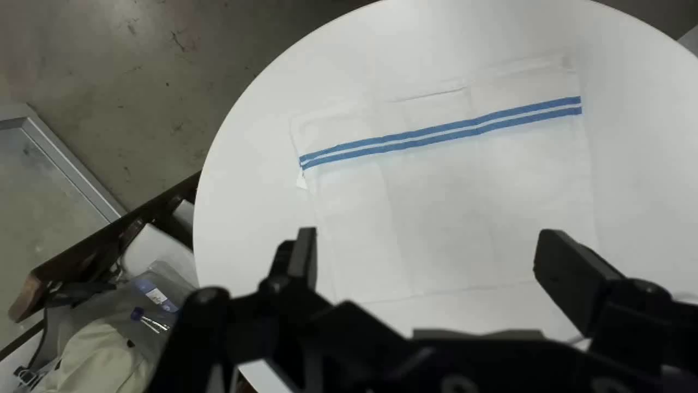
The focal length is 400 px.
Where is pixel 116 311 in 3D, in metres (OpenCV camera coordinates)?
(-0.573, 0.282, 0.986)

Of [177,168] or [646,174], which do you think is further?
[177,168]

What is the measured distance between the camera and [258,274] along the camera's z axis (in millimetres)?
737

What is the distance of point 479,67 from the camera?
1.780 feet

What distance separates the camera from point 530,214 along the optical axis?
59.6 cm

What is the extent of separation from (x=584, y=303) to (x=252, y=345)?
104 millimetres

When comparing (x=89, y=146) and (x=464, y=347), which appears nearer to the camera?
(x=464, y=347)

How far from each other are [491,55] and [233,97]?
110.9 centimetres

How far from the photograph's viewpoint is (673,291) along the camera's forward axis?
59.1 centimetres

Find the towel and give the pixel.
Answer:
[452,198]

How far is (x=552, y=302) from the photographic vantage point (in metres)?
0.64

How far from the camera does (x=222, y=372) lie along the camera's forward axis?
0.09 meters

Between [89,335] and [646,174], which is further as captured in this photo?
[89,335]

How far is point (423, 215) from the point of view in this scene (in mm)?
631

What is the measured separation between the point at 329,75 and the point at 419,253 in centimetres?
31.5

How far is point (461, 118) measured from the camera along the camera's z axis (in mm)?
570

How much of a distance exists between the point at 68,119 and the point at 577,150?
1.80 m

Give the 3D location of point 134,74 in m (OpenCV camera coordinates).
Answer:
(-0.792, -0.454, 1.477)
